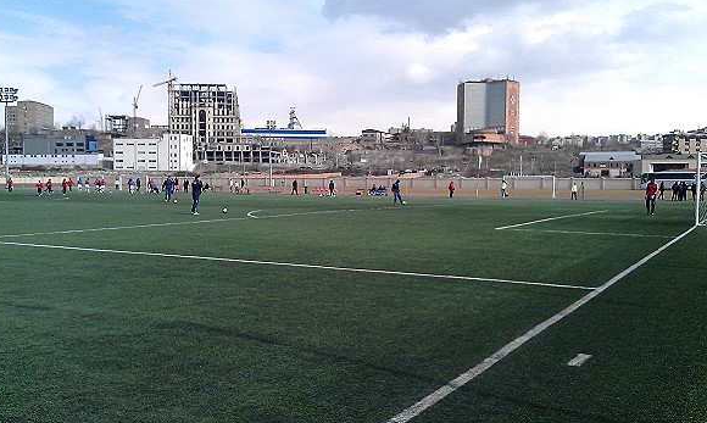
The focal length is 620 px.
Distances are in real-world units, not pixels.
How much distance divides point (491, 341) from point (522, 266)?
20.7 feet

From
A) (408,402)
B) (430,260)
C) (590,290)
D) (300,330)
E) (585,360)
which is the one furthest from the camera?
(430,260)

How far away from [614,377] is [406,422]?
2262 millimetres

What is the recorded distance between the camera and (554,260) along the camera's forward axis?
13.8m

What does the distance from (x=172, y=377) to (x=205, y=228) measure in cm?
1707

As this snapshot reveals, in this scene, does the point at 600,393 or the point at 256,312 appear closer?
the point at 600,393

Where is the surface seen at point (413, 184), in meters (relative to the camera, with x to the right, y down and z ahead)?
(7.63, -3.39, 78.30)

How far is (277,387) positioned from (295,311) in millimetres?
3100

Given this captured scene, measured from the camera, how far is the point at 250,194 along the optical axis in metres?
67.9

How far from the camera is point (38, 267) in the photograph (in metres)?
12.2

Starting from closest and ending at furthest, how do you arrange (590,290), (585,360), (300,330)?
(585,360) → (300,330) → (590,290)

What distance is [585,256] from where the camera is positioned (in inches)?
572

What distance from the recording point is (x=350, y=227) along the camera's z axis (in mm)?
23216

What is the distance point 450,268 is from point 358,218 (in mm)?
15921

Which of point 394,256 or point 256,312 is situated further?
point 394,256

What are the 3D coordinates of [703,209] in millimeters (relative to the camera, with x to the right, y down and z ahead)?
(19762, -135, 34955)

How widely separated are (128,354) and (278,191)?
2786 inches

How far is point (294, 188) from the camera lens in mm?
70610

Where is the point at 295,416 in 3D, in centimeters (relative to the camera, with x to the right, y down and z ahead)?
(-44, 155, 466)

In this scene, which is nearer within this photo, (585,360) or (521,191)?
(585,360)

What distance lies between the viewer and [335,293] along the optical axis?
9.81 meters

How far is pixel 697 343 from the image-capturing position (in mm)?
6849

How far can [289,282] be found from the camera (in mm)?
10834
